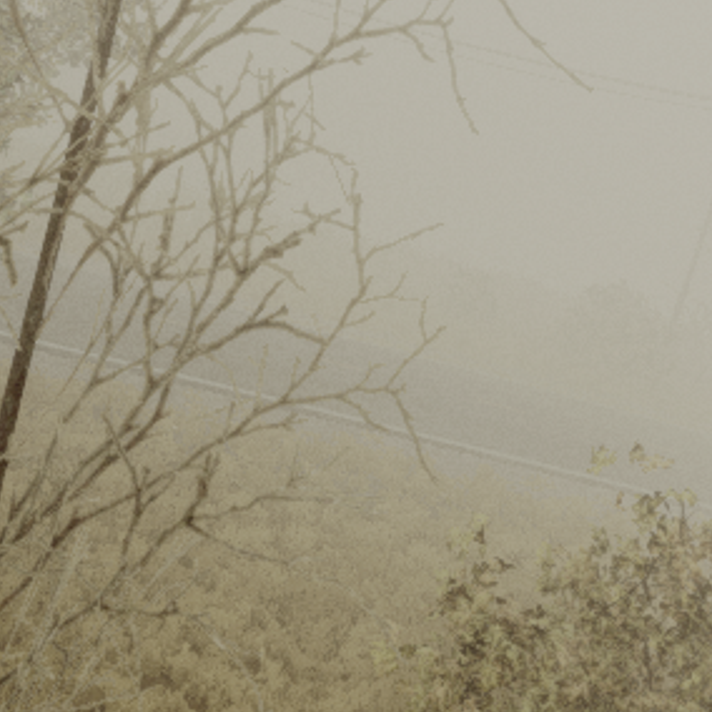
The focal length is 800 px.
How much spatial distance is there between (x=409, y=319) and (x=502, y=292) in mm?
12362

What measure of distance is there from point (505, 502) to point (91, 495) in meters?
8.51

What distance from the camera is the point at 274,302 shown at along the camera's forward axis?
29.0 meters

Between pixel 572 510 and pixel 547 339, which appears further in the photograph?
pixel 547 339

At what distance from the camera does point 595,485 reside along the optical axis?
19942 mm

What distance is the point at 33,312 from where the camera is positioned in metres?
4.49

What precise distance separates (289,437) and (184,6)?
13323mm

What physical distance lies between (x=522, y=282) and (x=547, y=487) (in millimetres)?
24680

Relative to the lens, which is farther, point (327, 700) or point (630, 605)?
point (327, 700)

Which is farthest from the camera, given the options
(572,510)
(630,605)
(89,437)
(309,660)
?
(572,510)

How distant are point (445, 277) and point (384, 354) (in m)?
15.8

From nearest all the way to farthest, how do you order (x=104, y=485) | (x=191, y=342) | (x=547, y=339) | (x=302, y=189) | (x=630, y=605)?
(x=191, y=342), (x=630, y=605), (x=104, y=485), (x=547, y=339), (x=302, y=189)

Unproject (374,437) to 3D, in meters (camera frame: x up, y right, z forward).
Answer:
(-1.86, 0.55, 19.13)

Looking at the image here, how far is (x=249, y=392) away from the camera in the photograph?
1954cm

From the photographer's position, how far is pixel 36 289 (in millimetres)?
4465

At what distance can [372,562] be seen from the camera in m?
13.3

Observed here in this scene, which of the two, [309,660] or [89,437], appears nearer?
[309,660]

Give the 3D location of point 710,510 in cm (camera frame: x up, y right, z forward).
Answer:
(-397, 927, 2019)

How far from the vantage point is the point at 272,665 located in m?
10.4
